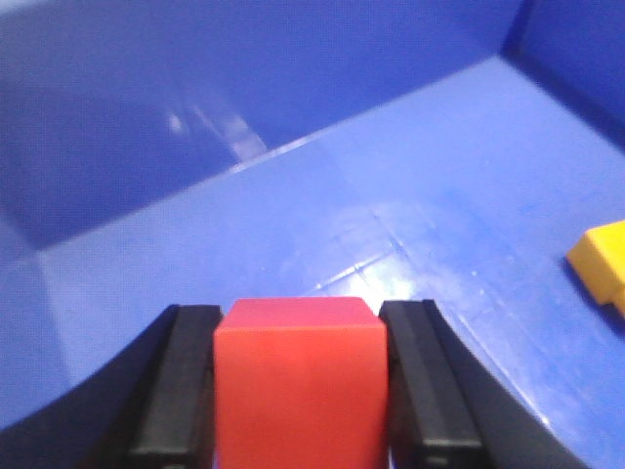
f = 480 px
Report the depth value at the yellow brick. Answer missing if you can't see it. Answer: 26.6 cm
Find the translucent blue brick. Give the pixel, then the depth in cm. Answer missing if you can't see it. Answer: missing
